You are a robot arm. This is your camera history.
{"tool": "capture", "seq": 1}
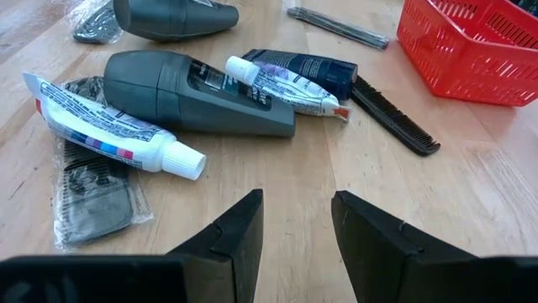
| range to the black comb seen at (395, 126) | 20.4cm. |
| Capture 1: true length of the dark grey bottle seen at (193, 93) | 11.1cm. |
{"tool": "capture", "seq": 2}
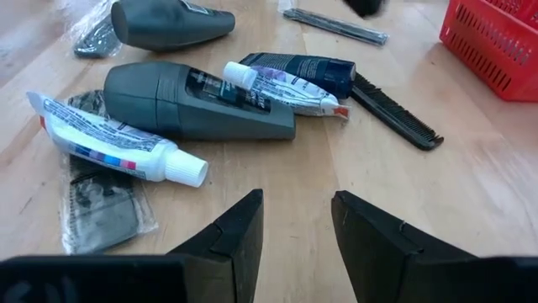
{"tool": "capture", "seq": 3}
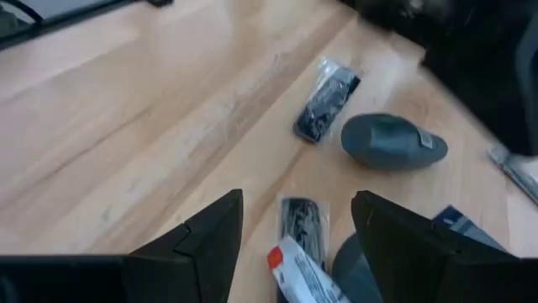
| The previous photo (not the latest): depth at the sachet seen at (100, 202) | 13.9cm. |
